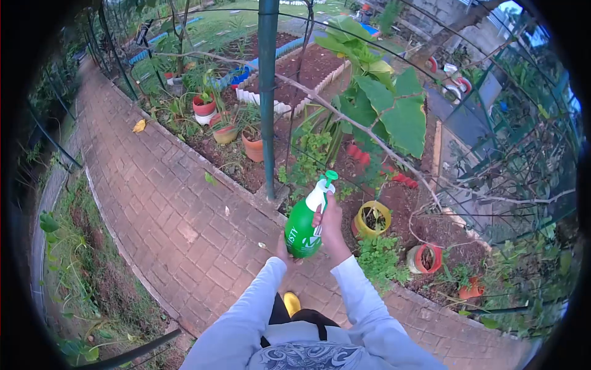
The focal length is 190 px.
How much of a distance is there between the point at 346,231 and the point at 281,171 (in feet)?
2.749

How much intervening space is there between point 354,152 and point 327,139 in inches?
43.05

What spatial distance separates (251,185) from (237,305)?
3.900 ft

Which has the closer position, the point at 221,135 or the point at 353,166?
the point at 221,135

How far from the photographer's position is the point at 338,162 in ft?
5.585

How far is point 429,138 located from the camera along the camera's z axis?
6.531ft

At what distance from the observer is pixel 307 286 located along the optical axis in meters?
1.212

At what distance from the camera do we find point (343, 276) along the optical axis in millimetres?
365

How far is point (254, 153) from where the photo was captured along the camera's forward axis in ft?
5.247

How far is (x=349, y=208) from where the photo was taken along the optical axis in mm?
1539

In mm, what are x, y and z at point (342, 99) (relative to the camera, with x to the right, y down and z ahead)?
(191, -427, 812)

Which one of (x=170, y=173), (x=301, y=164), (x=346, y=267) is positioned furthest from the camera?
(x=170, y=173)

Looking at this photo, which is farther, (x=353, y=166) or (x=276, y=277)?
(x=353, y=166)

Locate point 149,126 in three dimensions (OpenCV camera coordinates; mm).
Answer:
(-1778, -733, 1580)

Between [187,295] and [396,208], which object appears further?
[396,208]

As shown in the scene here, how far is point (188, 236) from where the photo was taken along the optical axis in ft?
3.951

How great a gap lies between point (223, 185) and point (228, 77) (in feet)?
4.539

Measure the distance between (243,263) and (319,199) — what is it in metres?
0.967

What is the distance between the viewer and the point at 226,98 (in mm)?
1928

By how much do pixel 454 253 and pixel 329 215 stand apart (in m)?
1.923

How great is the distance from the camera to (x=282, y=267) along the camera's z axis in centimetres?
47.4

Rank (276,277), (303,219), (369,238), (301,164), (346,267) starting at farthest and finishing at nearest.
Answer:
(369,238) > (301,164) > (303,219) > (276,277) > (346,267)

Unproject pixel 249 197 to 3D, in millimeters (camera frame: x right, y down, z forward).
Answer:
(-400, 55, 1394)
